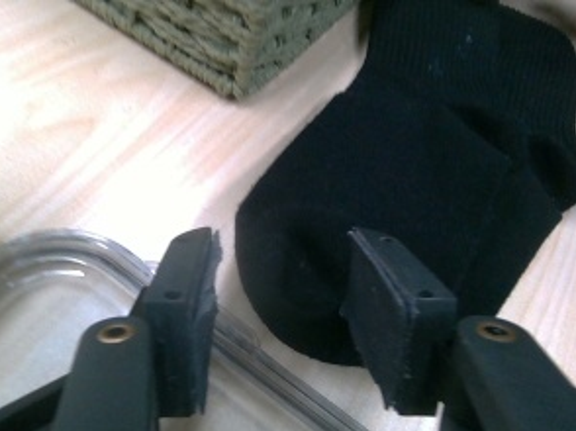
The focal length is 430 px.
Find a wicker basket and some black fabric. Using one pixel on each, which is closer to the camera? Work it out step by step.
Wicker basket: at (230, 40), depth ~ 15.9 cm
Black fabric: at (437, 157), depth ~ 18.2 cm
Comparison: 15.9 < 18.2
Answer: wicker basket
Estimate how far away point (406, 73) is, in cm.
20.6
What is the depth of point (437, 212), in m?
0.165
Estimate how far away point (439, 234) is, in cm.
16.1
